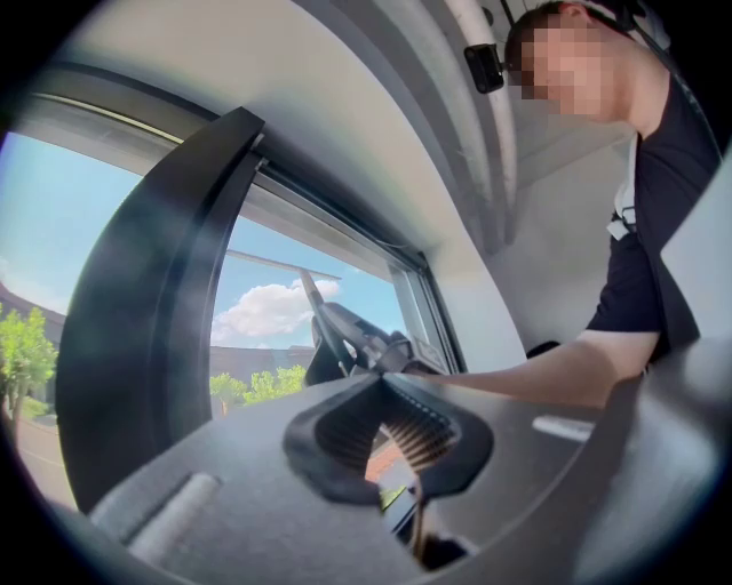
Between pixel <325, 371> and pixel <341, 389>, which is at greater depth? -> Pixel <325, 371>.
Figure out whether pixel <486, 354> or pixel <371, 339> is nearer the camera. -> Pixel <371, 339>.
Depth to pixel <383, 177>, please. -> 46.6 cm.
